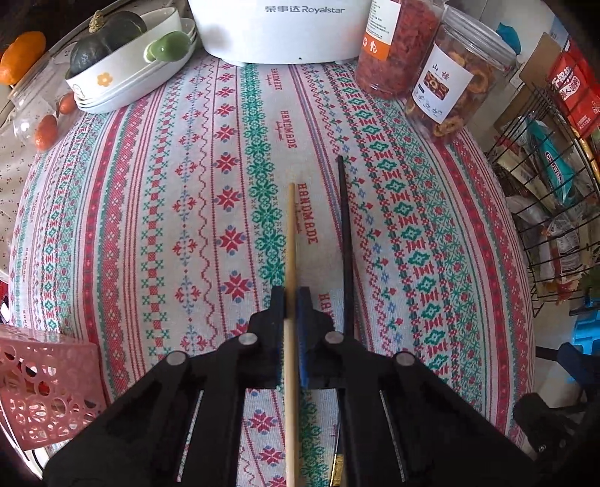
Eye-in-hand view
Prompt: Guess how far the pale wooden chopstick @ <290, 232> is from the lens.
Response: About 5.3in

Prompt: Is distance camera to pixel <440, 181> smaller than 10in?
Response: Yep

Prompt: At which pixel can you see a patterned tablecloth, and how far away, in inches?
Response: <157, 209>, 5.6in

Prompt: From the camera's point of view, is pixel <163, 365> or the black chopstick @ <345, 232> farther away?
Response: The black chopstick @ <345, 232>

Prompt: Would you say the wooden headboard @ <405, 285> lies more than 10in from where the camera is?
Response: This image doesn't seem to have a wooden headboard in it.

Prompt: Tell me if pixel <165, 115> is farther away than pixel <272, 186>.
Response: Yep

